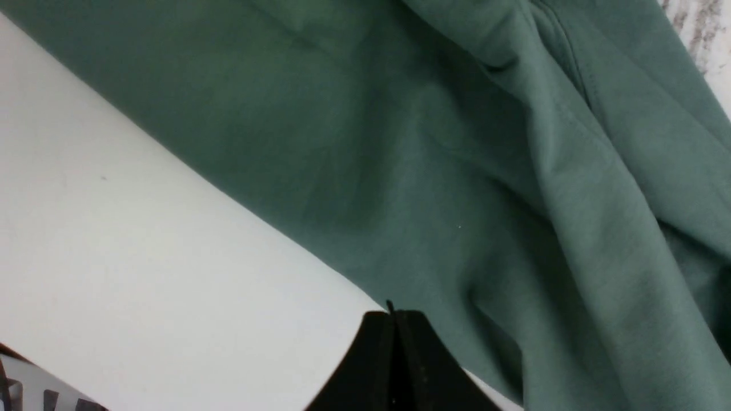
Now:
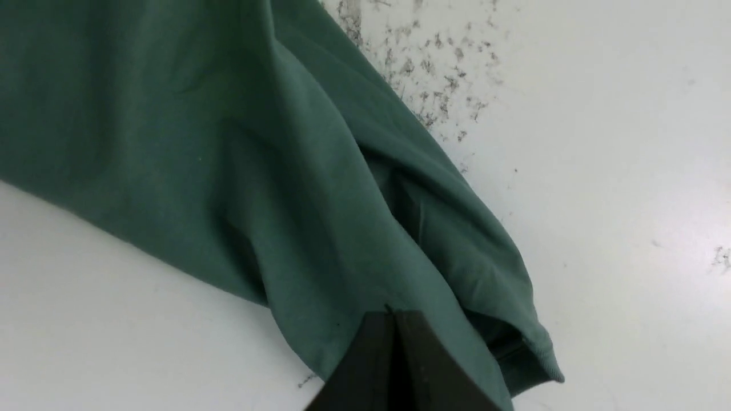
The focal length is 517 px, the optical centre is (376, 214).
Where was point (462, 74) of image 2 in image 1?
out of view
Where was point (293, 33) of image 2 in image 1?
out of view
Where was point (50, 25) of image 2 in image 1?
out of view
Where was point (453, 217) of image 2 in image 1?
out of view
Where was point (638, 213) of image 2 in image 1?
out of view
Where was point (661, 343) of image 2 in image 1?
out of view
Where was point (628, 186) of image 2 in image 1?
out of view
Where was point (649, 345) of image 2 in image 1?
out of view
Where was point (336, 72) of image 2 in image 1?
out of view
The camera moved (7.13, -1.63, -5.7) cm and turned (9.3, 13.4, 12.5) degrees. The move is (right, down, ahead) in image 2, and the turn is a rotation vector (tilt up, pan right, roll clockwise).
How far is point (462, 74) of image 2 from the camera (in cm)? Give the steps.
Match in image 1: out of view, so can't triangulate
Depth ≈ 29.5 cm
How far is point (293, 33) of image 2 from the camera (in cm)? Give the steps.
Match in image 1: out of view, so can't triangulate
Depth ≈ 28.6 cm
